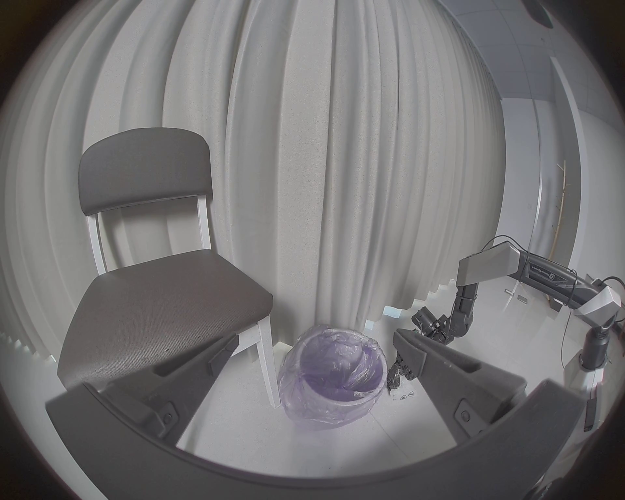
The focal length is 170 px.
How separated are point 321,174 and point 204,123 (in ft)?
1.28

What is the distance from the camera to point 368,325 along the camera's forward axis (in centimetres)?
81.7

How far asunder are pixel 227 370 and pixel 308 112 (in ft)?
2.89

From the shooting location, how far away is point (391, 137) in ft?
1.51

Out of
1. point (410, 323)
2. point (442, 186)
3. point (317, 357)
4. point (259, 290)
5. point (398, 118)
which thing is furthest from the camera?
point (410, 323)

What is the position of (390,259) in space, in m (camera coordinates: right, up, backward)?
(0.346, -0.038, -0.700)

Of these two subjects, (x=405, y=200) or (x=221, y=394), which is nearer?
(x=221, y=394)

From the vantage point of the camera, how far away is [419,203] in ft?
2.19

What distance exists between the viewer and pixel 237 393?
43.3cm

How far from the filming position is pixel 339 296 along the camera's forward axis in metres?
0.61

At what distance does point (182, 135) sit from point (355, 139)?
498mm

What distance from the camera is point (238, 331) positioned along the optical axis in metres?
0.24

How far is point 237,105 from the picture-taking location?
0.916ft

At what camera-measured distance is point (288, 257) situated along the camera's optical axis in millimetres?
516

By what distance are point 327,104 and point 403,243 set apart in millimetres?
639

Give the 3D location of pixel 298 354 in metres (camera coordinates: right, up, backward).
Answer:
(-0.033, -0.255, -0.374)

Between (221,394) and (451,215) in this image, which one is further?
(451,215)

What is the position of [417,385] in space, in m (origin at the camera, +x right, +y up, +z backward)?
(0.404, -0.509, -0.464)

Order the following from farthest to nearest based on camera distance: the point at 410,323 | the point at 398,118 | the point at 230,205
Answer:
the point at 410,323
the point at 398,118
the point at 230,205

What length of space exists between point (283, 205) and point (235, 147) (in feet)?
0.66

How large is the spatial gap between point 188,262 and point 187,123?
417 millimetres

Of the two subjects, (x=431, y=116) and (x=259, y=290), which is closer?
(x=259, y=290)

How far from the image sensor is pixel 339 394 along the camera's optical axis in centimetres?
29.0
